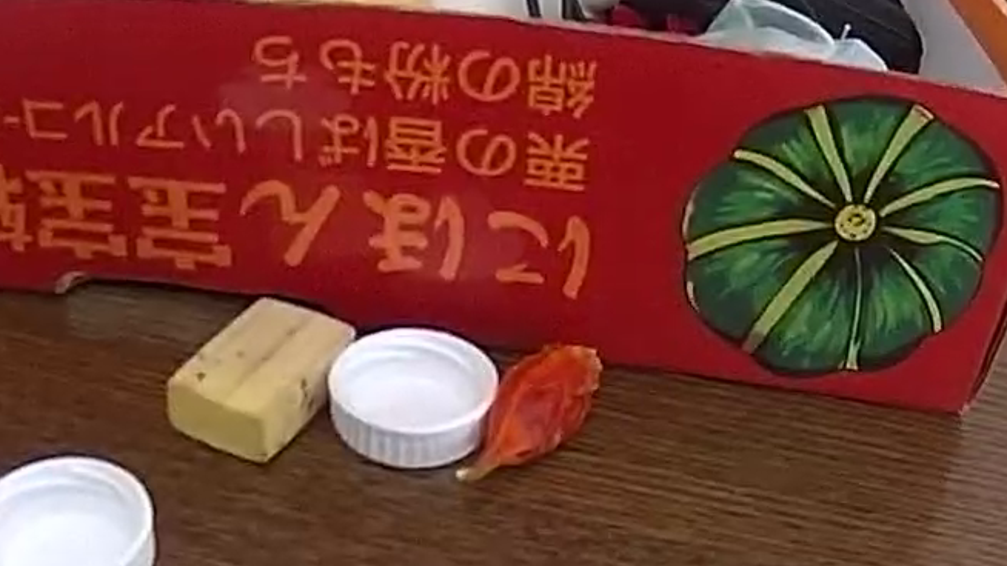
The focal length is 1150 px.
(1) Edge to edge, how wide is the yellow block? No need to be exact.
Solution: To fit around the yellow block, the fingers should spread 1 inch.
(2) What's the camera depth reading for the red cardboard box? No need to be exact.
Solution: The red cardboard box lies at roughly 8 inches from the camera.
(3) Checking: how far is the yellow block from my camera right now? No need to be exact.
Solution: The yellow block lies at roughly 8 inches from the camera.
